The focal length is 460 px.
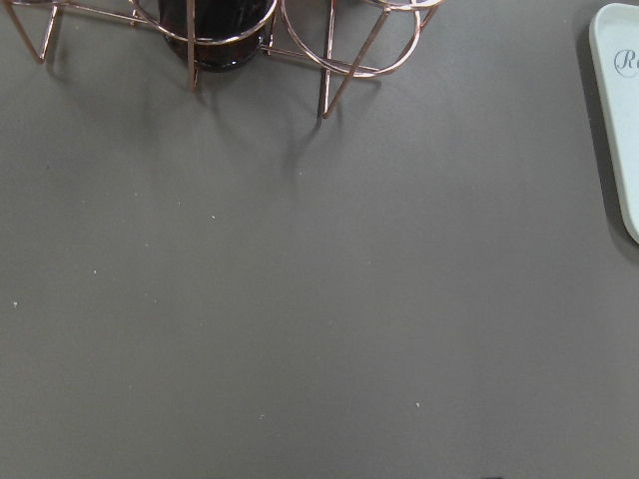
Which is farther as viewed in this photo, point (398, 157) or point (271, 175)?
point (398, 157)

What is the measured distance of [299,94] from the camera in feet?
1.054

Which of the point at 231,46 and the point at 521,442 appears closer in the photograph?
the point at 231,46

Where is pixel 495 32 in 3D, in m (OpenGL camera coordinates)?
(0.143, 0.171, -0.377)

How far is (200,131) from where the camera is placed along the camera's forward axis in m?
0.299

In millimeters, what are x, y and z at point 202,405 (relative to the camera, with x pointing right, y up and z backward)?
(-68, -95, -269)

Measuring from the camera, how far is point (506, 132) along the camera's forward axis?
0.360 m

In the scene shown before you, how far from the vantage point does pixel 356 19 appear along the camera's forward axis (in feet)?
1.133

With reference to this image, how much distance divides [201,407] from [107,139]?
0.170 metres

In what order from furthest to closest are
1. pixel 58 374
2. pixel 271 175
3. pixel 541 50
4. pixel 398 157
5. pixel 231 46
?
pixel 541 50 → pixel 398 157 → pixel 271 175 → pixel 231 46 → pixel 58 374

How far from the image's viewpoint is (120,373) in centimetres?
26.1

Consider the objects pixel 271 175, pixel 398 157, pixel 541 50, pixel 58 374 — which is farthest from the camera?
pixel 541 50

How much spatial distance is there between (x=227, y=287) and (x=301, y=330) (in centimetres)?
5.3

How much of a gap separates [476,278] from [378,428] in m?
0.123

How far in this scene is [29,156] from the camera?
0.270 meters

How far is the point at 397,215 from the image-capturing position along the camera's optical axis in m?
0.323

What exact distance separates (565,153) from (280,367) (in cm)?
28.0

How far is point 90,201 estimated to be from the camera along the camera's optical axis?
274 mm

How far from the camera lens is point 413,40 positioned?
283 millimetres

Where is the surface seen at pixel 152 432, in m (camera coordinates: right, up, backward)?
(-0.094, -0.106, -0.259)

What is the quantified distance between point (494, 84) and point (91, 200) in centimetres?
30.5

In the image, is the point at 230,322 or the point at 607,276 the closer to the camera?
the point at 230,322

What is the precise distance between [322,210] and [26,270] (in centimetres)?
17.8
